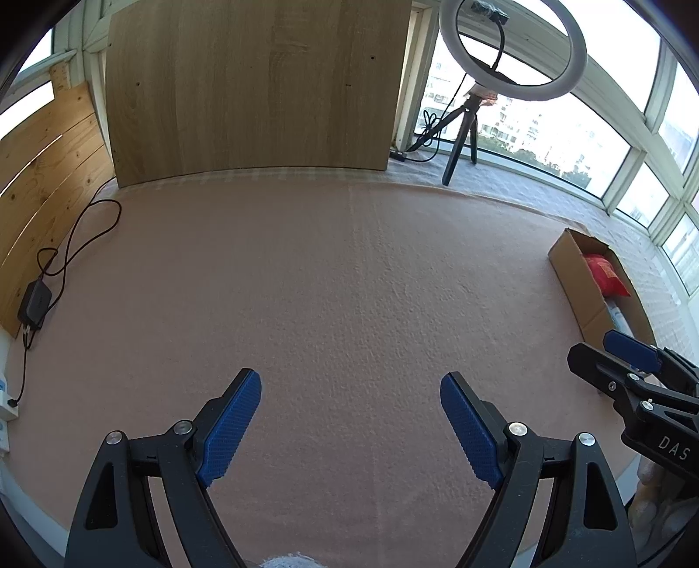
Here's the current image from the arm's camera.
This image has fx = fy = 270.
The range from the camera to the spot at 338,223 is 13.5 in.
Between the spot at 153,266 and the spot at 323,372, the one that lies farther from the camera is the spot at 153,266.
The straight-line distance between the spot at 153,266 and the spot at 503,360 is 16.7 in.
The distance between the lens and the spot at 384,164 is 17.2 in.
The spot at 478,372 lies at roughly 9.5 in from the camera.
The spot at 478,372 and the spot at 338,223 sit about 9.7 in from each other.
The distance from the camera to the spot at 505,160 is 22.6 in.
